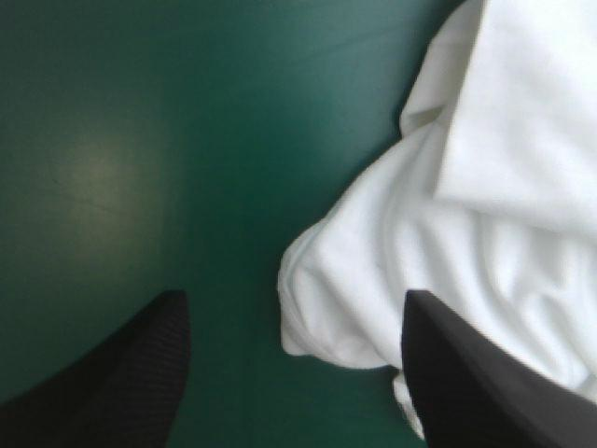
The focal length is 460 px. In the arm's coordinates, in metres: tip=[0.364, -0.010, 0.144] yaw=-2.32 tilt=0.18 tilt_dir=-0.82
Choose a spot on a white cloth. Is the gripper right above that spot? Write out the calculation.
White cloth: at (476, 212)
Spot straight below the gripper: (296, 256)
Gap right in the image ≈ 0.067 m
Gap up in the image ≈ 0.015 m
Image right, in the arm's axes = (cos(yaw), sin(yaw)) = (cos(-2.32), sin(-2.32)) = (-0.681, -0.732)
Image up, in the arm's axes = (-sin(yaw), cos(yaw)) = (0.732, -0.681)
Move = gap right × image right + gap up × image up = 0.067 × (-0.681, -0.732) + 0.015 × (0.732, -0.681) = (-0.035, -0.059) m
Goal = tip + move = (0.364, -0.010) + (-0.035, -0.059) = (0.329, -0.069) m
Length of the move = √((-0.035)² + (-0.059)²) = 0.069 m
Lined up (within 0.02 m)? 0.069 ≥ 0.02, so no
